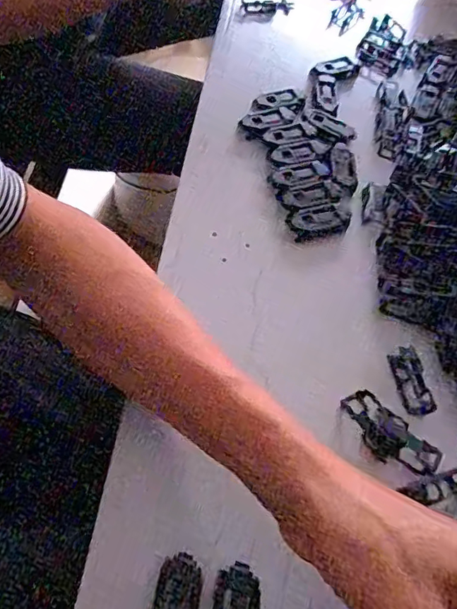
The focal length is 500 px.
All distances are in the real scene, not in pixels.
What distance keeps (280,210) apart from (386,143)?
13.1cm

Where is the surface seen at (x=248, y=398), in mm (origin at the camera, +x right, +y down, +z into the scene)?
(8, 43, 268)

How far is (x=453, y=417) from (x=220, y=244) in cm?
18.7

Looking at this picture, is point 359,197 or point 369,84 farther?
point 369,84

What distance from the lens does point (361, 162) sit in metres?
0.438

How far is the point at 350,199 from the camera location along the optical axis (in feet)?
1.373

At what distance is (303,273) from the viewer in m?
0.396

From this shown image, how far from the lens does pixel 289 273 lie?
0.396 metres

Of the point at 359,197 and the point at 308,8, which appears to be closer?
the point at 359,197

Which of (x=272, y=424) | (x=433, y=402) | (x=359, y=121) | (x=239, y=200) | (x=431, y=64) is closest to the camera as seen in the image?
(x=272, y=424)

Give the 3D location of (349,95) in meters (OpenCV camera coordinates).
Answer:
(0.119, -0.207, 0.480)

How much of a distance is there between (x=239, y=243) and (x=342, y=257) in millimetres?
79

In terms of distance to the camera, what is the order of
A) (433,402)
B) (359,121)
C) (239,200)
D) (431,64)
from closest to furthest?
(433,402) → (239,200) → (359,121) → (431,64)

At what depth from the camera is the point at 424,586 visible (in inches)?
9.52

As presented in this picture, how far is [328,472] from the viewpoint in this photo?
0.252 meters

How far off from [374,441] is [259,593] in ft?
0.364

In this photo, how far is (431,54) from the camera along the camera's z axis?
522 mm

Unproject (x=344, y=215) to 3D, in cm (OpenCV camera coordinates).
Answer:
(9.1, -7.5, 41.1)

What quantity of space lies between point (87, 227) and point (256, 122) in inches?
8.41

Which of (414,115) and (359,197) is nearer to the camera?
(359,197)

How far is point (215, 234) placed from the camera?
15.45 inches

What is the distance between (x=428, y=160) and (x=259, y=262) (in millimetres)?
180

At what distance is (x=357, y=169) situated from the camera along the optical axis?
43.3 centimetres
